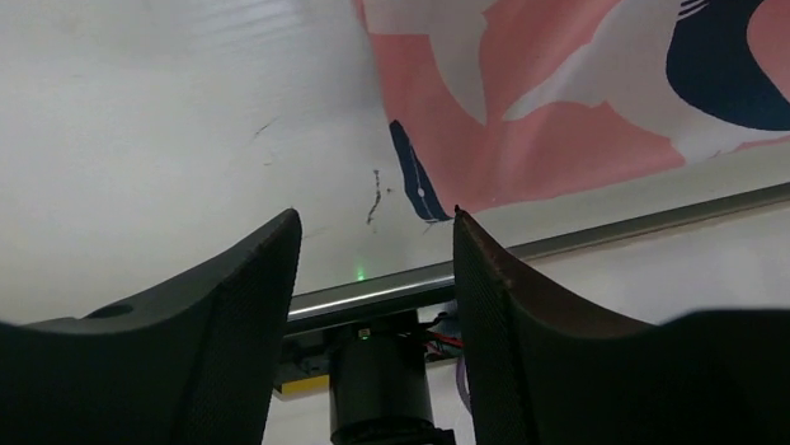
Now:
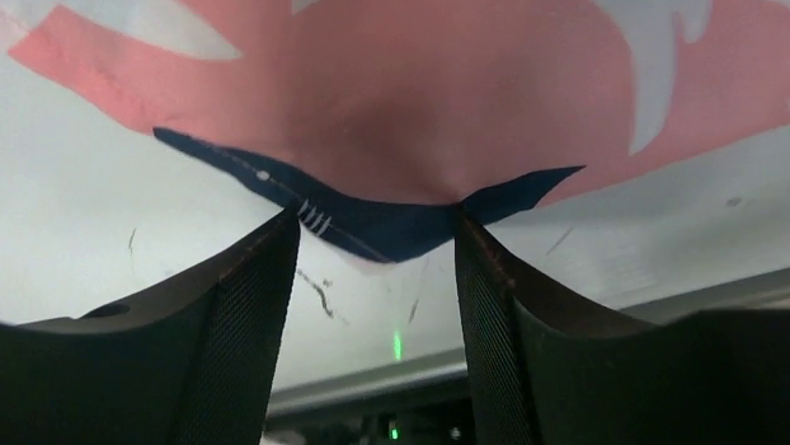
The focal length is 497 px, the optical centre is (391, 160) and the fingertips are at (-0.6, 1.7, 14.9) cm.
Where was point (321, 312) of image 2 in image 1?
[365, 217]
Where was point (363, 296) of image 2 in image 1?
[406, 210]
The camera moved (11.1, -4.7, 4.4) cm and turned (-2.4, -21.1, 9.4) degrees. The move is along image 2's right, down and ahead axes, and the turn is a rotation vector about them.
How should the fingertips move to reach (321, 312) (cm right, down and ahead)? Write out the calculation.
Same point in image 1: (365, 217)
Lens distortion: small
Corrected for the turn = (365, 217) rotated by (2.4, 21.1, -9.4) degrees = (561, 186)
Shift in x = 561 − 321 = 240 px
Pixels from centre = 561 − 391 = 170 px
Depth = (focal length × move right − pixels from centre × move ahead) ÷ shift = (497 × 11.1 − 170 × 4.4) ÷ 240 = (5516.7 − 748) ÷ 240 = 4768.7 ÷ 240 = 19.9 cm
Right of the camera = (x − centre x) × depth ÷ focal length = (321 − 391) × 19.9 ÷ 497 = -2.8 cm
Down from the camera = (y − centre y) × depth ÷ focal length = (312 − 160) × 19.9 ÷ 497 = 6.1 cm
From the fingertips = (right, down, depth) − fingertips = (-2.8, 6.1, 19.9) − (-0.6, 1.7, 14.9) = (-2.2, 4.4, 5.0) cm
Would closing now pinch that exact spot? no
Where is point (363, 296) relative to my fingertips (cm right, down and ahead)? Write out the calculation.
Same point in image 1: (406, 210)
Lens distortion: small
Corrected for the turn = (406, 210) rotated by (2.4, 21.1, -9.4) degrees = (606, 173)
Shift in x = 606 − 363 = 243 px
Pixels from centre = 606 − 391 = 215 px
Depth = (focal length × move right − pixels from centre × move ahead) ÷ shift = (497 × 11.1 − 215 × 4.4) ÷ 243 = (5516.7 − 946) ÷ 243 = 4570.7 ÷ 243 = 18.8 cm
Right of the camera = (x − centre x) × depth ÷ focal length = (363 − 391) × 18.8 ÷ 497 = -1.1 cm
Down from the camera = (y − centre y) × depth ÷ focal length = (296 − 160) × 18.8 ÷ 497 = 5.1 cm
From the fingertips = (right, down, depth) − fingertips = (-1.1, 5.1, 18.8) − (-0.6, 1.7, 14.9) = (-0.5, 3.4, 3.9) cm
Would closing now pinch that exact spot? no
